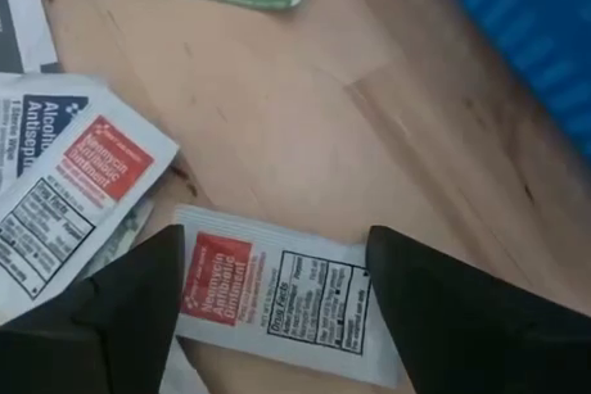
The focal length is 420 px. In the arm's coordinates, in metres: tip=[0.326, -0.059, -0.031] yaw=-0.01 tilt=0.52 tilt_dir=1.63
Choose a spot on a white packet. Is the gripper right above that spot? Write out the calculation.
White packet: pixel (279, 303)
Going straight down, the gripper lands at: (277, 241)
Offset right in the image ~ -0.001 m
Offset up in the image ~ -0.014 m
Image right, in the arm's axes = (cos(yaw), sin(yaw)) = (cos(-0.01), sin(-0.01)) = (1.000, -0.010)
Image up, in the arm's axes = (-sin(yaw), cos(yaw)) = (0.010, 1.000)
Move = offset right * image right + offset up * image up = -0.001 * (1.000, -0.010) + (-0.014) * (0.010, 1.000) = (-0.001, -0.014) m
Target = tip + move = (0.326, -0.059) + (-0.001, -0.014) = (0.325, -0.073) m
Distance to move = sqrt((-0.001)**2 + (-0.014)**2) = 0.014 m
Lined up (within 0.02 m)? 0.014 < 0.02, so yes
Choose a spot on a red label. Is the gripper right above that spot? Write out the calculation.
Red label: pixel (216, 277)
Going straight down, the gripper lands at: (277, 241)
Offset right in the image ~ -0.015 m
Offset up in the image ~ -0.008 m
Image right, in the arm's axes = (cos(yaw), sin(yaw)) = (cos(-0.01), sin(-0.01)) = (1.000, -0.010)
Image up, in the arm's axes = (-sin(yaw), cos(yaw)) = (0.010, 1.000)
Move = offset right * image right + offset up * image up = -0.015 * (1.000, -0.010) + (-0.008) * (0.010, 1.000) = (-0.015, -0.008) m
Target = tip + move = (0.326, -0.059) + (-0.015, -0.008) = (0.311, -0.067) m
Distance to move = sqrt((-0.015)**2 + (-0.008)**2) = 0.017 m
Lined up (within 0.02 m)? 0.017 < 0.02, so yes
